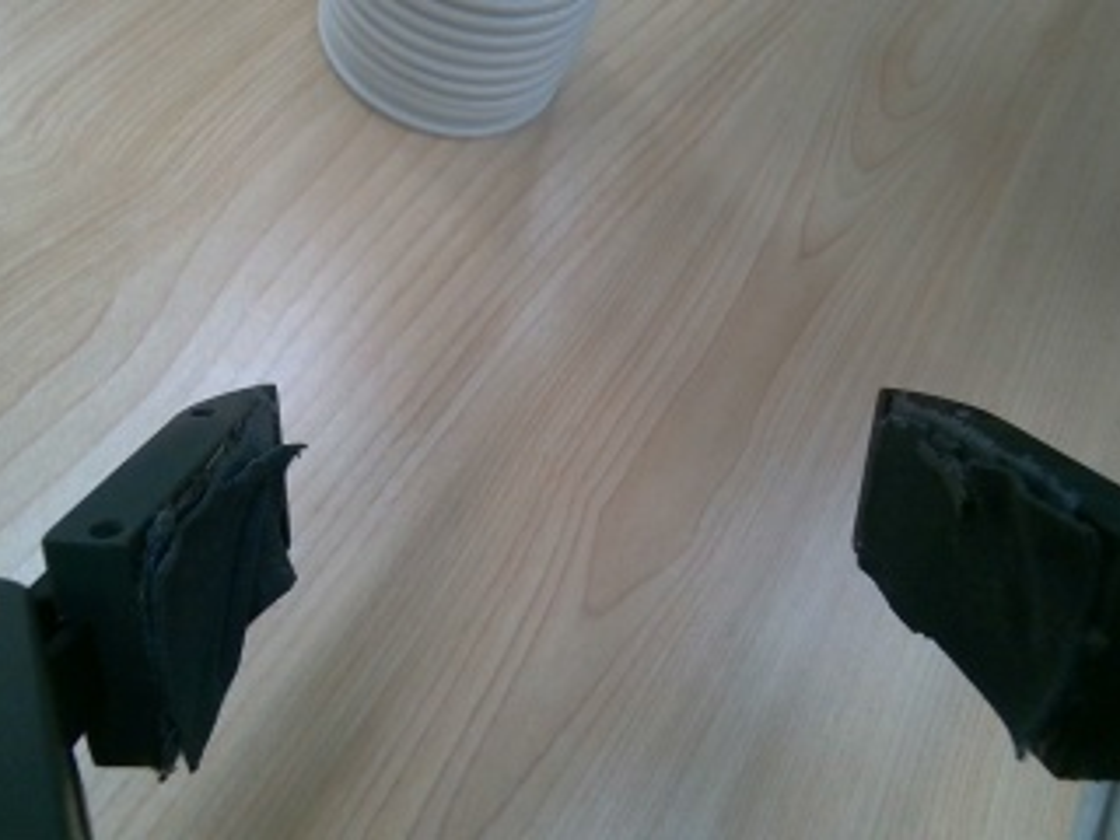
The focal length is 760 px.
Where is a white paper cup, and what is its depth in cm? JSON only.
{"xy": [453, 64], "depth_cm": 18.7}
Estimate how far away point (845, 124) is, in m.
0.250
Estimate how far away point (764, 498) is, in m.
0.193
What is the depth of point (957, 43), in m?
0.281
